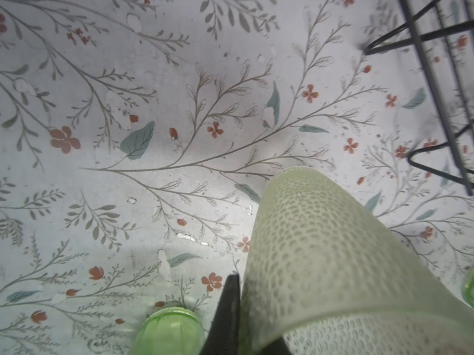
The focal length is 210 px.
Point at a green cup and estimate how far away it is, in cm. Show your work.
Pixel: (171, 331)
Endpoints: (139, 330), (203, 330)
Size in pixels = 203 - 139 = 64 px
Real size: about 5.6 cm
Distance = focal length * real size / size in pixels = 210 * 5.6 / 64 = 18.4 cm
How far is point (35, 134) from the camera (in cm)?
14.8
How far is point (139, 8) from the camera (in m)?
0.145
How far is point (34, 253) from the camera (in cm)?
16.3
